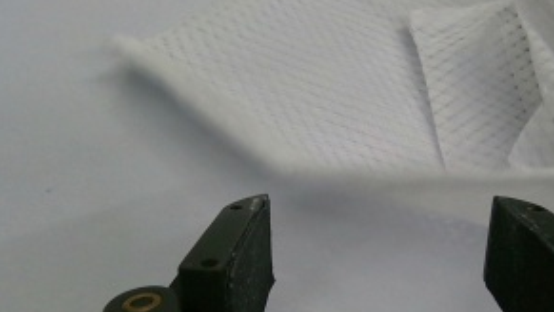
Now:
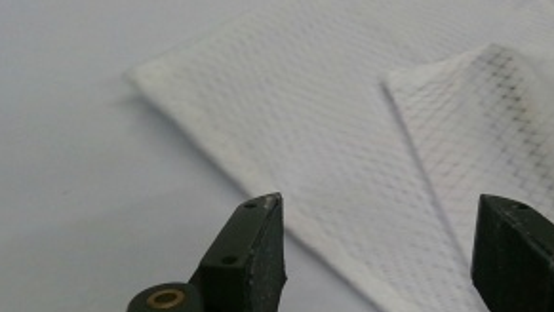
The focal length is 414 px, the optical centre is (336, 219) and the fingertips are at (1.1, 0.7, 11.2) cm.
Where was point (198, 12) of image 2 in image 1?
out of view
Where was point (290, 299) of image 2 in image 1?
[276, 300]
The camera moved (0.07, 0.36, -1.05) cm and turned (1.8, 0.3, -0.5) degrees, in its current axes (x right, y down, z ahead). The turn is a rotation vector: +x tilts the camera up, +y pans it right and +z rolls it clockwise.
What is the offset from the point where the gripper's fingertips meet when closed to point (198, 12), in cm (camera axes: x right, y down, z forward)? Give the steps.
Match in image 1: out of view, so can't triangulate
Depth ≈ 20.7 cm
Right of the camera ≈ -7.0 cm
Down from the camera ≈ -10.5 cm
Offset = (right, down, depth) - fingertips = (-7.0, -10.5, 20.7) - (1.1, 0.7, 11.2) = (-8.1, -11.2, 9.5) cm
Between the fingers? no
